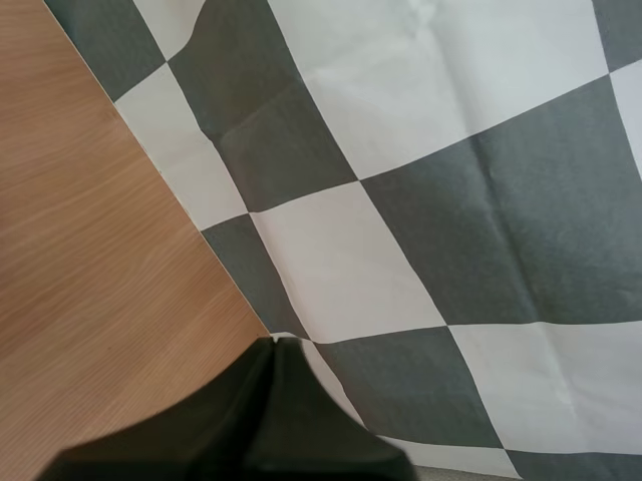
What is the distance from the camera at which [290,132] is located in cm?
29.3

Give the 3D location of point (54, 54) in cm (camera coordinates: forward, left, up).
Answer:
(36.2, 25.3, 17.9)

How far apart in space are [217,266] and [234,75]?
0.759 feet

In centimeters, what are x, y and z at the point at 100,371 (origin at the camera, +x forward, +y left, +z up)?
(34.0, 19.6, -11.2)

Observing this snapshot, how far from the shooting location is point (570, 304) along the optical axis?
0.275 metres

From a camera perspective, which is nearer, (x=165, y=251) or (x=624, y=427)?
(x=624, y=427)

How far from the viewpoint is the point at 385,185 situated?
278mm

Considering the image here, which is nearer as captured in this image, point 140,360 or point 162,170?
point 140,360

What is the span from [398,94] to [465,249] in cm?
12.0

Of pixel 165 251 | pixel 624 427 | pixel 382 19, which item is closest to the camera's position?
pixel 382 19

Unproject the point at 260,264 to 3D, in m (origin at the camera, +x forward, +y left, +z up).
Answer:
(0.427, 0.069, -0.021)

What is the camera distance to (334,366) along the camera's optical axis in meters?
0.447

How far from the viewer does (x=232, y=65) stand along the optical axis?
0.969 ft

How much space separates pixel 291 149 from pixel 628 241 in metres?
0.236

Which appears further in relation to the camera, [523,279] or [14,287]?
[14,287]

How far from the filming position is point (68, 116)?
0.361 m

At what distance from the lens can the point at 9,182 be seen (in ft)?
1.030

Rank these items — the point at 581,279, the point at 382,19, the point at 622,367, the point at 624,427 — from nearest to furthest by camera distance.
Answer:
1. the point at 382,19
2. the point at 581,279
3. the point at 622,367
4. the point at 624,427

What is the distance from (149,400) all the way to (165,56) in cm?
32.0

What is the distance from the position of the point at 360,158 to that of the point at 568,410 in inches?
11.23

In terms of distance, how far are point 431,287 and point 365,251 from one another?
0.204 ft

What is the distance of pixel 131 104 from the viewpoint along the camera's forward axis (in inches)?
15.34

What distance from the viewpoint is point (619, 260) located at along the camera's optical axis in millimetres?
247
